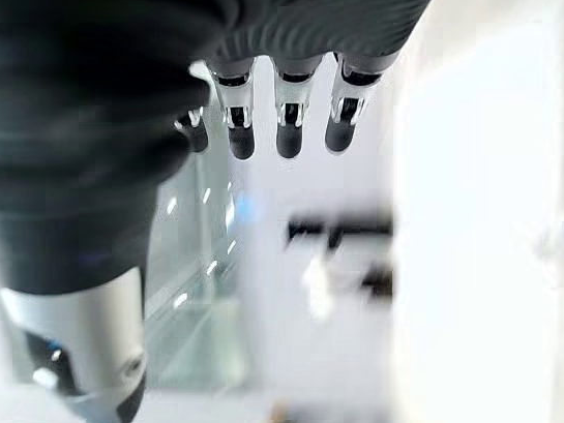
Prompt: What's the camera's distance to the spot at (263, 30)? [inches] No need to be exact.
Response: Estimated at 3 inches.

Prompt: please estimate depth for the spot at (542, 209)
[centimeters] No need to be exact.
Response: 21 centimeters, roughly.

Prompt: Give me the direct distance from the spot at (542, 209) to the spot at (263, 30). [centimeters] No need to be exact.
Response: It comes to 21 centimeters.

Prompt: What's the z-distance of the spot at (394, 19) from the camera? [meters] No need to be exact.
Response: 0.08 meters, roughly.

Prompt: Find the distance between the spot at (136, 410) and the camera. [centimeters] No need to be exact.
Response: Around 9 centimeters.

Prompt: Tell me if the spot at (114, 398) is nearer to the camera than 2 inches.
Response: no

